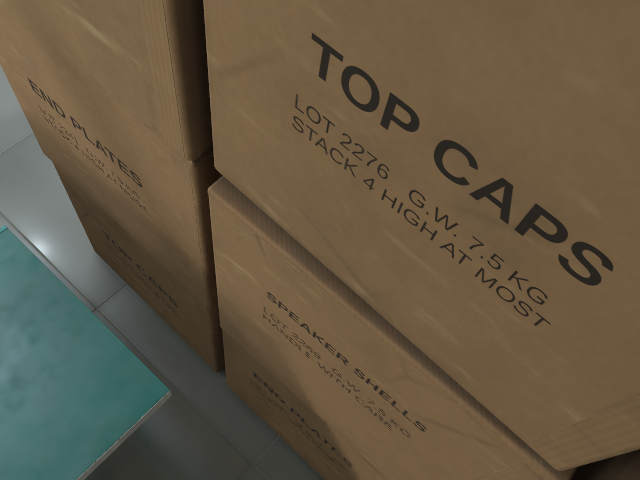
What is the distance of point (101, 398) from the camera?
0.852 m

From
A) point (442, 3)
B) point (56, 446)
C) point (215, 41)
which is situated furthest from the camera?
point (56, 446)

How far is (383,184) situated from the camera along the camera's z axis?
1.675ft

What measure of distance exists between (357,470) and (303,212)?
75.9cm

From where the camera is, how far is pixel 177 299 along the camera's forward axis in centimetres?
136.6

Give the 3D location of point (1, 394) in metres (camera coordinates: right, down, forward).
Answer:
(-0.440, 0.213, 0.839)

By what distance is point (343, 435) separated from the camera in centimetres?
108.6

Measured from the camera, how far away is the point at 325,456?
1.346 metres

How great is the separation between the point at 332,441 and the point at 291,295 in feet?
1.759

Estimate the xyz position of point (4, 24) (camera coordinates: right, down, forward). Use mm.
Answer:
(-470, -321, 906)

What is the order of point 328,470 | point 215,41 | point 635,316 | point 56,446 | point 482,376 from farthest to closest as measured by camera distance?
point 328,470 > point 56,446 > point 482,376 > point 215,41 > point 635,316

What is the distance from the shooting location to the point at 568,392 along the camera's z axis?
1.693 ft

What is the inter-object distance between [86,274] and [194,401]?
0.484m

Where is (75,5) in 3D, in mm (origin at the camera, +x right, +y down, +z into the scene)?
(-268, -257, 667)

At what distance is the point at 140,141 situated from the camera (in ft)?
2.724

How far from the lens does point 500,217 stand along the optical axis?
1.418ft

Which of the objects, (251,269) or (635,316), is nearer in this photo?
(635,316)

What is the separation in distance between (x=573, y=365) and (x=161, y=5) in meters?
0.467

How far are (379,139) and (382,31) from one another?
0.317ft

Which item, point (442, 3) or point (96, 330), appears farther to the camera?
point (96, 330)

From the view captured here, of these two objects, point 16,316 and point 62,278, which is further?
point 62,278

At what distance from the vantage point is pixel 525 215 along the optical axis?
0.414 m

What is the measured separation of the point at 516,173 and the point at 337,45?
0.513ft
